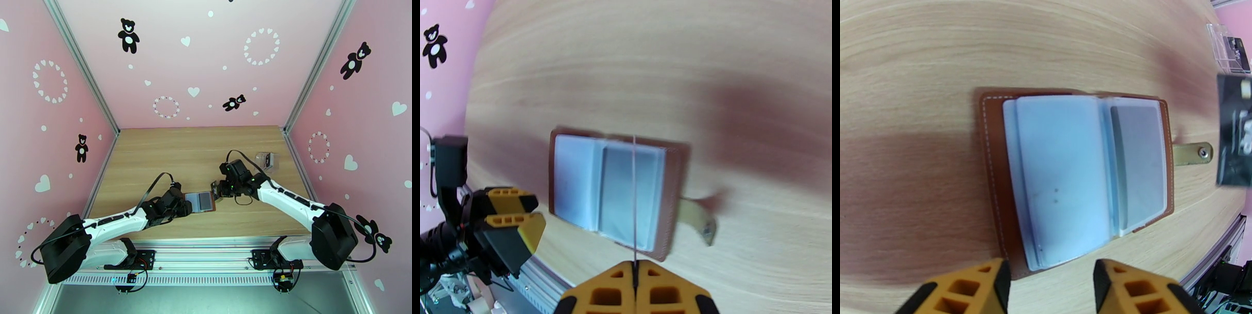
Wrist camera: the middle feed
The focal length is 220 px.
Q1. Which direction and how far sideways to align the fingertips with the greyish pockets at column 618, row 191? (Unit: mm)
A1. 15 millimetres left, roughly.

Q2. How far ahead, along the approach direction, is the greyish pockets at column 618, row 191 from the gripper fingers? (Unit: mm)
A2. Roughly 104 millimetres.

